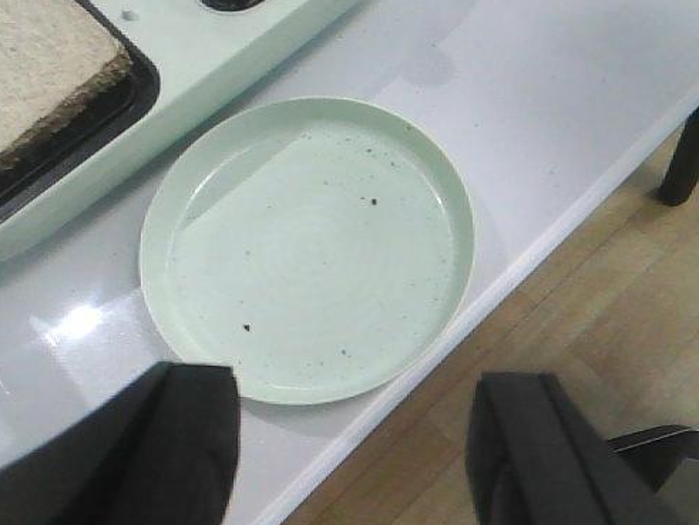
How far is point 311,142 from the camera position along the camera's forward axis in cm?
42.4

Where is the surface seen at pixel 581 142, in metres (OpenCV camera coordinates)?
(0.137, -0.071, 0.412)

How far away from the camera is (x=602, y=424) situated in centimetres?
110.2

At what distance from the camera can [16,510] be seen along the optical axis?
73mm

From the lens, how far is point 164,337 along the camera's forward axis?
365mm

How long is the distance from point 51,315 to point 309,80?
0.211m

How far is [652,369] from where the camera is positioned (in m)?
1.126

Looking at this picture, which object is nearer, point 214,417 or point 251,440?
point 214,417

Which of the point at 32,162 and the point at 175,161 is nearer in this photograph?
the point at 32,162

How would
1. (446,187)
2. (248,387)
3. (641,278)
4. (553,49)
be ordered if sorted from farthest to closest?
(641,278), (553,49), (446,187), (248,387)

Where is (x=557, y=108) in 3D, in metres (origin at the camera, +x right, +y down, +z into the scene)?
(0.126, -0.094, 0.423)

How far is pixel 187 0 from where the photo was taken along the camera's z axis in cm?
40.6

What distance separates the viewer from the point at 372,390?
36.6 cm

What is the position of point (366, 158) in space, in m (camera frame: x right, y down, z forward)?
(0.010, -0.062, 0.417)

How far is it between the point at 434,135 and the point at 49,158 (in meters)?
0.218

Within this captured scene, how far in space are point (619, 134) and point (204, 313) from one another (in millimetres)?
262

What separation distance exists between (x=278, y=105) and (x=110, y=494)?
355 mm

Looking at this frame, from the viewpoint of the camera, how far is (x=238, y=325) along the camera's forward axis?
382mm

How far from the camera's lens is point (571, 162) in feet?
1.336

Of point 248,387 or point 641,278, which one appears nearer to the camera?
point 248,387

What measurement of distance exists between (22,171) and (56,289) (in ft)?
0.239

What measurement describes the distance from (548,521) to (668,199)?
1.268 metres

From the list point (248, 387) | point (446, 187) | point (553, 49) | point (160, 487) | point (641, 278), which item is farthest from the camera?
point (641, 278)
